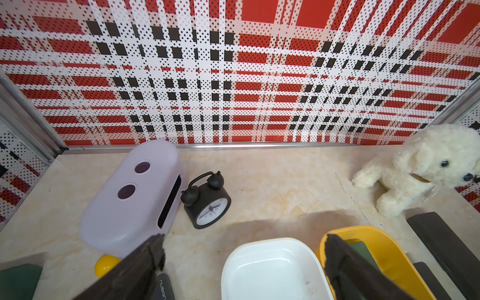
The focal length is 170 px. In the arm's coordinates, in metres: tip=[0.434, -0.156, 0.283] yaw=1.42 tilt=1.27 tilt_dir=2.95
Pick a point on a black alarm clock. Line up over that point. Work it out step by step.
Black alarm clock: at (207, 200)
Going straight down, the gripper lands: below the picture
Offset right in the picture ≈ -0.043 m
Offset up in the picture ≈ 0.127 m
Picture right, in the arm's axes = (cos(yaw), sin(yaw)) = (cos(1.42), sin(1.42)) = (0.150, 0.989)
Picture up, in the arm's axes = (-sin(yaw), cos(yaw)) = (-0.989, 0.150)
Move = offset right × picture right + offset up × picture up = -0.043 × (0.150, 0.989) + 0.127 × (-0.989, 0.150) = (-0.132, -0.023) m
New position = tip + move = (0.434, -0.156) + (-0.132, -0.023) = (0.302, -0.179) m
Distance to move = √((-0.132)² + (-0.023)²) = 0.134 m
Lined up before moving (within 0.02 m)? 0.134 ≥ 0.02, so no
